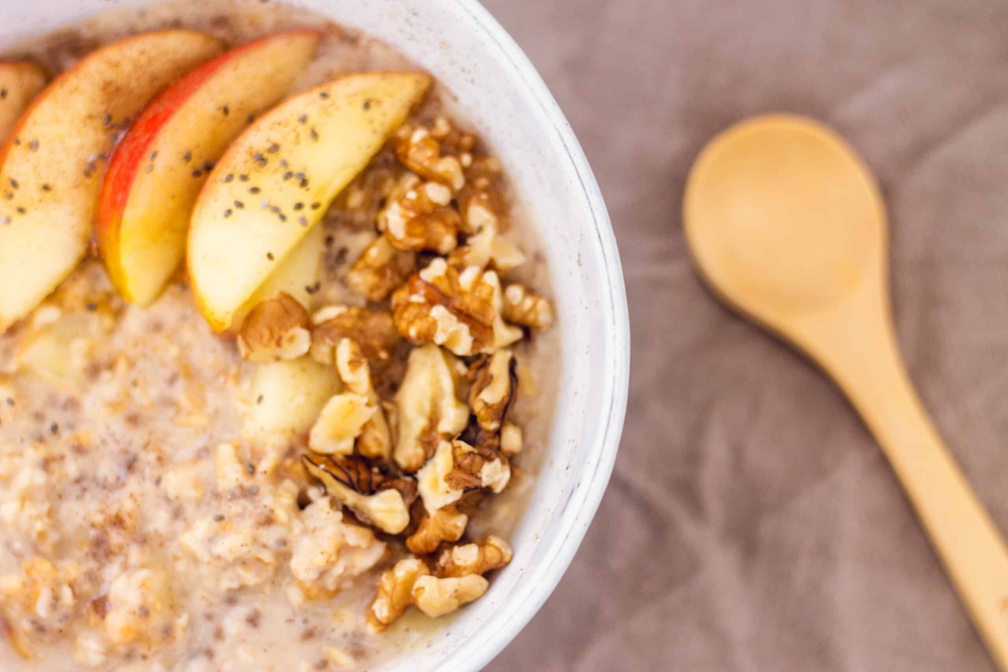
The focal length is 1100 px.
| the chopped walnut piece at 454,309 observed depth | 19.7cm |
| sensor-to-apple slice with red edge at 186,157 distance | 19.9cm |
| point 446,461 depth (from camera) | 19.3cm |
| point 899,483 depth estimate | 25.4cm |
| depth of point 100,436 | 20.3cm |
